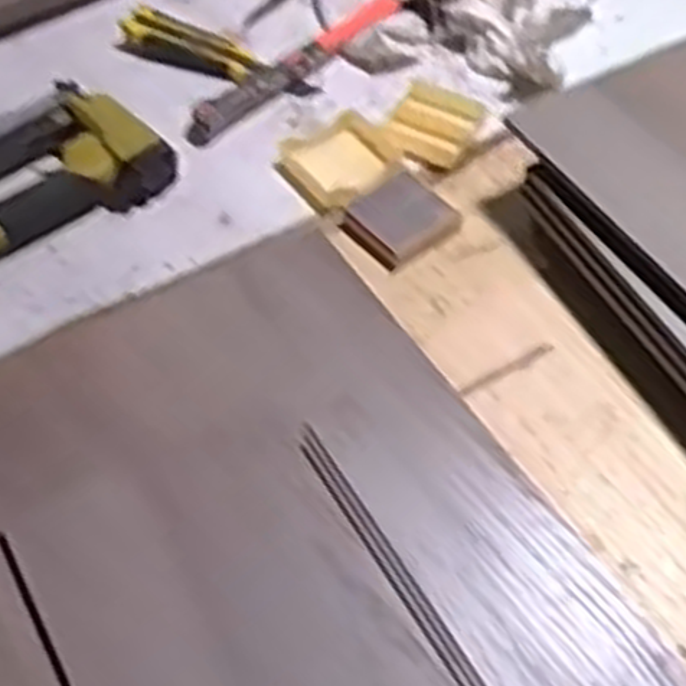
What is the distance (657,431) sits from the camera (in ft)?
2.45

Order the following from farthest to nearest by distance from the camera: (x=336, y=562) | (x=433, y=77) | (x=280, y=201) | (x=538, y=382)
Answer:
(x=433, y=77), (x=280, y=201), (x=538, y=382), (x=336, y=562)

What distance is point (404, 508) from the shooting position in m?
0.69

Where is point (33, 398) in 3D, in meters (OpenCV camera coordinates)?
(-0.196, 0.035, 0.729)

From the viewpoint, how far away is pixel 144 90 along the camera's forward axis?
0.92 meters

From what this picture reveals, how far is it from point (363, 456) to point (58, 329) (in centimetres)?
24.2

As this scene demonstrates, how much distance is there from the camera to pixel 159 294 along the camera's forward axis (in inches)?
31.33

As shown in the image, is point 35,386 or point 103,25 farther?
point 103,25

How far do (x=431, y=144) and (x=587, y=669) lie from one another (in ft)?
1.41

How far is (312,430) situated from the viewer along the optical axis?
720mm

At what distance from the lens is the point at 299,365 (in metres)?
0.74

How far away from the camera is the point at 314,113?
915 mm

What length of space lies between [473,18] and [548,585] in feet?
1.69

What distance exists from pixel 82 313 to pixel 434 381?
254 millimetres

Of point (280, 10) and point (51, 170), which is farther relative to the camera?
point (280, 10)

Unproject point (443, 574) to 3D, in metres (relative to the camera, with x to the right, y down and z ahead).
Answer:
(0.058, 0.133, 0.661)

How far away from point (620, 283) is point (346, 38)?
343mm

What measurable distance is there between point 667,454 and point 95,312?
0.40 m

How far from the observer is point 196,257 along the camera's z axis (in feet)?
2.76

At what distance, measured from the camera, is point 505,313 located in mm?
802

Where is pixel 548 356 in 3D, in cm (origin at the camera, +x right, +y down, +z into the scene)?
(14.0, 0.9, 78.0)

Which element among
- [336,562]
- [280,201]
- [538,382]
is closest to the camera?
[336,562]
